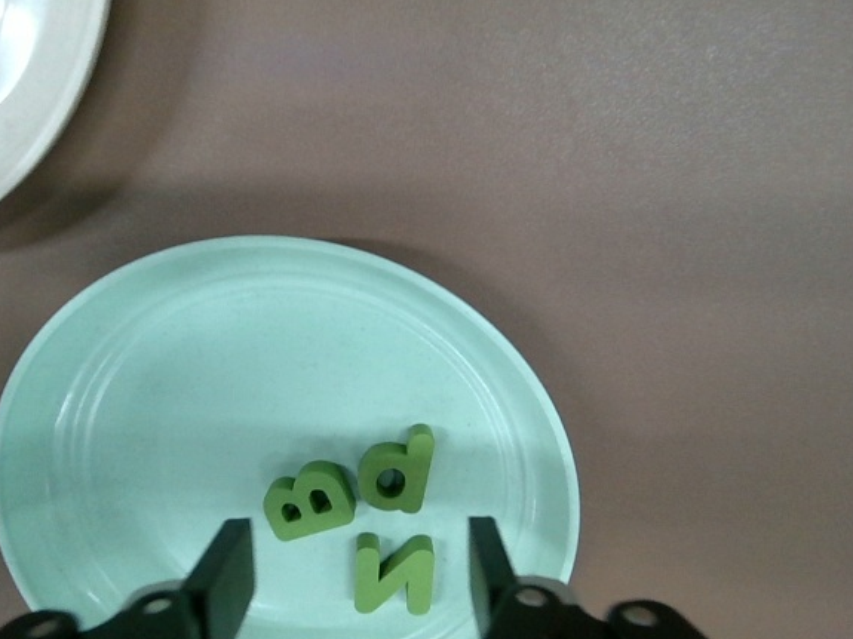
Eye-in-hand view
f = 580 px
How big is the sideways gap from the hand to the pale green plate at column 143, row 404, and which way? Measure in centimetres.
left by 8.0cm
How much farther forward along the gripper's axis is the pale green plate at column 143, row 404 than the fingertips? Measure in centimetres.
4.6cm
In the wrist camera image, does the gripper need to move up or down to point straight at the pale green plate at column 143, row 404?
up
